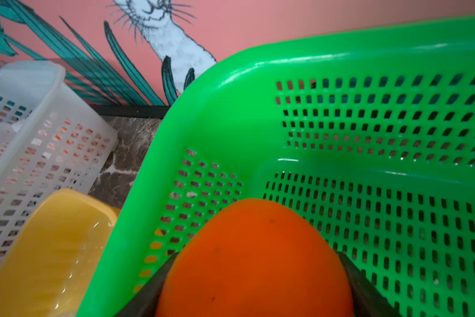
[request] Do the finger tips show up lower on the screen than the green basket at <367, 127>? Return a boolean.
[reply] True.
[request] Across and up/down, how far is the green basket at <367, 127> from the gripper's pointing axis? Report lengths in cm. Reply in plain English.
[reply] The in-plane displacement from the gripper axis to the green basket at <367, 127> amounts to 7.6 cm to the right and 4.4 cm up.
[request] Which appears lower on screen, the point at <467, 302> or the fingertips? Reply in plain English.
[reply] In the picture, the point at <467, 302> appears lower than the fingertips.
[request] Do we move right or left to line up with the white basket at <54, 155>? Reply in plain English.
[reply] In this image, the white basket at <54, 155> sits on the gripper's left.
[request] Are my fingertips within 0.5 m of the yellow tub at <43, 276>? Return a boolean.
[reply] true
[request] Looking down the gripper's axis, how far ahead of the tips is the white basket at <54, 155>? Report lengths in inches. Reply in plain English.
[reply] The approach-axis offset between the TCP and the white basket at <54, 155> is 5.3 in.
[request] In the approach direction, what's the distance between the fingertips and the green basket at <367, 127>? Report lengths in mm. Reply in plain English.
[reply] The axial distance from the jaws to the green basket at <367, 127> is 61 mm.
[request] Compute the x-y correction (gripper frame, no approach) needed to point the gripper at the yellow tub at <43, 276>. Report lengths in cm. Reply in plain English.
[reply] The in-plane displacement from the gripper axis to the yellow tub at <43, 276> amounts to 24.5 cm to the left and 12.6 cm down.
